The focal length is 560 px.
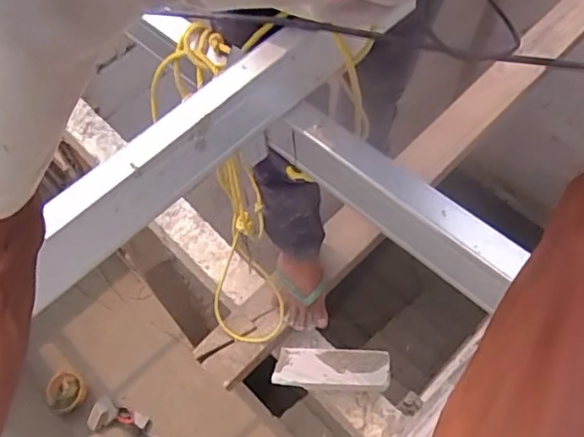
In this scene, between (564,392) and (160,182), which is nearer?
(564,392)

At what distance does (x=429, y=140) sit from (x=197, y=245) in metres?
0.653

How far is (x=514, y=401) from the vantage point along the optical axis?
0.877ft

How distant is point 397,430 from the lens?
4.013ft

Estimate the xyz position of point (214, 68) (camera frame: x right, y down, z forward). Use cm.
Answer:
(-9.2, -17.7, 66.3)

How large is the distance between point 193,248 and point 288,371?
0.426 metres

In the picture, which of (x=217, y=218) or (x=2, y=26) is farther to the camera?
(x=217, y=218)

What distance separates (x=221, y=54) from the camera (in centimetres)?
67.4

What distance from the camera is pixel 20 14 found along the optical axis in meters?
0.247

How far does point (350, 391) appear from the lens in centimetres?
127.4

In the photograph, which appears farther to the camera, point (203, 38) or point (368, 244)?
point (368, 244)

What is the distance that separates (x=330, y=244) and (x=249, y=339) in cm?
29.2

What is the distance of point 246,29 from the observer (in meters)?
0.697

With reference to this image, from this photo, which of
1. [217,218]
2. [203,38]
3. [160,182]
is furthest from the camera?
[217,218]

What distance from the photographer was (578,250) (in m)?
0.278

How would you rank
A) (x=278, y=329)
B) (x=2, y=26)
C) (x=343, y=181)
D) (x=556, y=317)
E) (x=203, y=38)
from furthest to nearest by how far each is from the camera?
(x=278, y=329)
(x=203, y=38)
(x=343, y=181)
(x=556, y=317)
(x=2, y=26)

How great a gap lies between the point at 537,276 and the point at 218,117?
35.2 centimetres

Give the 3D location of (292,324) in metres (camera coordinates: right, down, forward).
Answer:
(0.002, 0.239, 1.273)

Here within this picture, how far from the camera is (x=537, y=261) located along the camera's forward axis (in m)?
0.298

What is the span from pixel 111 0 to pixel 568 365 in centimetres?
27.9

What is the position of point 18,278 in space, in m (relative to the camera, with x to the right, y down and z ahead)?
(-0.167, 0.037, 0.342)

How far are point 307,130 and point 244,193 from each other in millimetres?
457

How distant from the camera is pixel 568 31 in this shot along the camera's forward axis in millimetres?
1561
